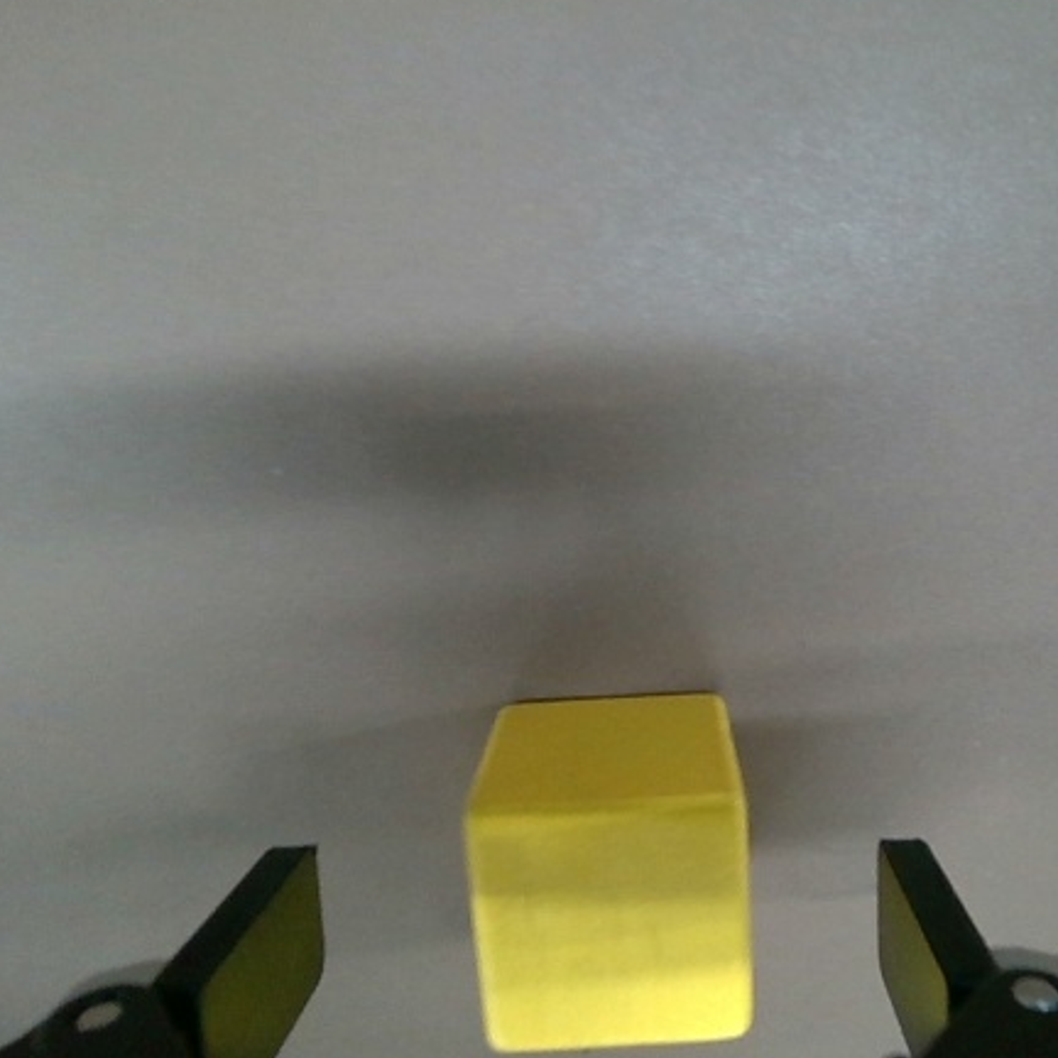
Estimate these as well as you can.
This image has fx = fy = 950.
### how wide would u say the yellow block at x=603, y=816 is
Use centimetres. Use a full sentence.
For the yellow block at x=603, y=816, the width is 5.0cm.

